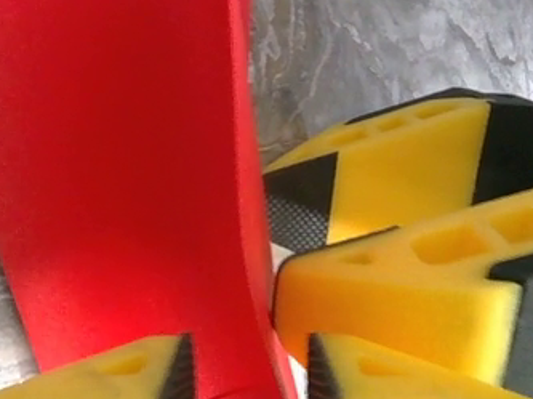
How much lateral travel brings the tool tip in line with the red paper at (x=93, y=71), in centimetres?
left: 2.8
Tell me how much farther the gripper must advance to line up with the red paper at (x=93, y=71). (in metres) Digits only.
0.036
